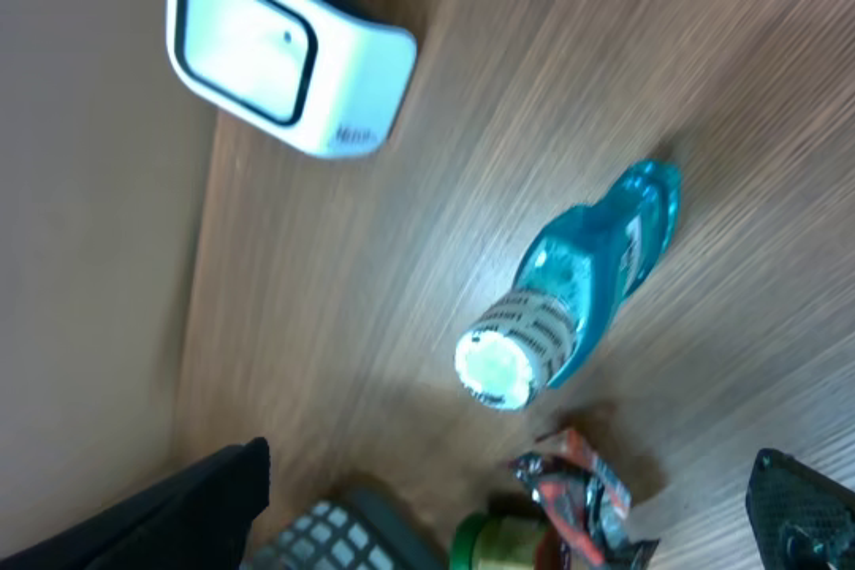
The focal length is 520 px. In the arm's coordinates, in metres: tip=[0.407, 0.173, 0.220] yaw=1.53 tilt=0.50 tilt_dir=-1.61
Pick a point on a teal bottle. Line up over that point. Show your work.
Teal bottle: at (596, 250)
Going straight down, the gripper lands at: (705, 195)
Offset right in the picture ≈ -0.018 m
Offset up in the picture ≈ 0.005 m (measured parallel to the ground, though from here the point appears below the landing spot)
Picture right, in the arm's axes = (cos(yaw), sin(yaw)) = (cos(1.53), sin(1.53)) = (0.041, 0.999)
Picture up, in the arm's axes = (-sin(yaw), cos(yaw)) = (-0.999, 0.041)
Move = offset right × picture right + offset up × picture up = -0.018 × (0.041, 0.999) + 0.005 × (-0.999, 0.041) = (-0.006, -0.018) m
New position = tip + move = (0.407, 0.173) + (-0.006, -0.018) = (0.401, 0.155) m
Distance to move = √((-0.006)² + (-0.018)²) = 0.019 m
Lined up already (within 0.02 m)? 0.019 < 0.02, so yes
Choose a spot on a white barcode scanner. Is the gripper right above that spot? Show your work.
White barcode scanner: at (296, 64)
Going straight down, the gripper lands at: (705, 195)
Offset right in the picture ≈ -0.225 m
Offset up in the picture ≈ 0.063 m
Picture right, in the arm's axes = (cos(yaw), sin(yaw)) = (cos(1.53), sin(1.53)) = (0.041, 0.999)
Picture up, in the arm's axes = (-sin(yaw), cos(yaw)) = (-0.999, 0.041)
Move = offset right × picture right + offset up × picture up = -0.225 × (0.041, 0.999) + 0.063 × (-0.999, 0.041) = (-0.072, -0.222) m
New position = tip + move = (0.407, 0.173) + (-0.072, -0.222) = (0.335, -0.049) m
Distance to move = √((-0.072)² + (-0.222)²) = 0.233 m
Lined up (within 0.02 m)? 0.233 ≥ 0.02, so no
